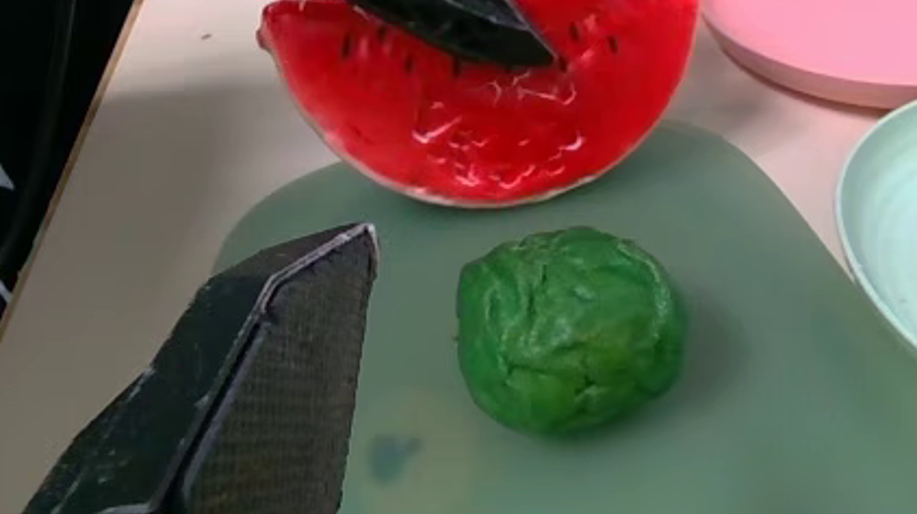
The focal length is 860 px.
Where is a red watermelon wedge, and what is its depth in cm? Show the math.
Position in the image: (449, 131)
Opposite edges: (302, 110), (682, 75)
Apparent size = sqrt((682 - 302)^2 + (110 - 75)^2) = 382 px
Actual size ≈ 13.7 cm
Depth = focal length * actual size / apparent size = 860 * 13.7 / 382 = 30.8 cm
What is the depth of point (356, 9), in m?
0.275
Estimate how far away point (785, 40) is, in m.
0.418
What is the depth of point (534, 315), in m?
0.215
